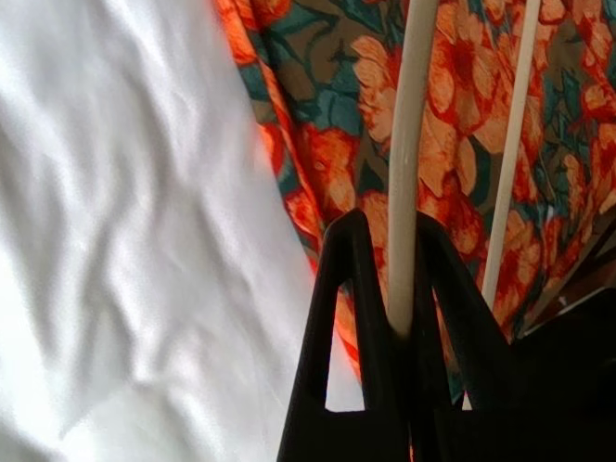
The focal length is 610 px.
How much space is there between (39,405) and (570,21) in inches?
19.34

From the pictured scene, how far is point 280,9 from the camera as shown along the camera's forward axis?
33.6 cm

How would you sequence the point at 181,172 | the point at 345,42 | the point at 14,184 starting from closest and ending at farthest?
the point at 14,184, the point at 181,172, the point at 345,42

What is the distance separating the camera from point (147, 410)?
0.948 ft

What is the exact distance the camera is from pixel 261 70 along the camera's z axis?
0.32 meters

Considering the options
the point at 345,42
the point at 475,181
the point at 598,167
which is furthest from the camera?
the point at 598,167

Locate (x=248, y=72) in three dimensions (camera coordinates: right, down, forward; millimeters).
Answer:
(-31, -81, 316)

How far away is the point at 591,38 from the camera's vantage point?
578 mm

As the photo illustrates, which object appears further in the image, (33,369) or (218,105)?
(218,105)

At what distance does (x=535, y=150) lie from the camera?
51.1cm

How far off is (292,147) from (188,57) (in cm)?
7.1

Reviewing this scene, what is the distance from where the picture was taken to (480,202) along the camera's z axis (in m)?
0.47

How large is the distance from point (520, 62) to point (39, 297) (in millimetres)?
380

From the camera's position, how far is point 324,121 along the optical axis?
359 millimetres

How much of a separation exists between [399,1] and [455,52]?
5.7 cm

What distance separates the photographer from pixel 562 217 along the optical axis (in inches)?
21.56

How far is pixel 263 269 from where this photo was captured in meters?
0.34

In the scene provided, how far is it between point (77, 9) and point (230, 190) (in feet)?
0.36

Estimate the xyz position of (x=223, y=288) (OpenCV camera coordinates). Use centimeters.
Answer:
(-4.5, 3.0, 31.8)

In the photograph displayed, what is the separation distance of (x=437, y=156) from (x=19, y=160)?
264mm

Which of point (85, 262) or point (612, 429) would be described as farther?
point (612, 429)

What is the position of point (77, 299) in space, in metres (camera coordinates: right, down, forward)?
(-0.100, 0.030, 0.265)
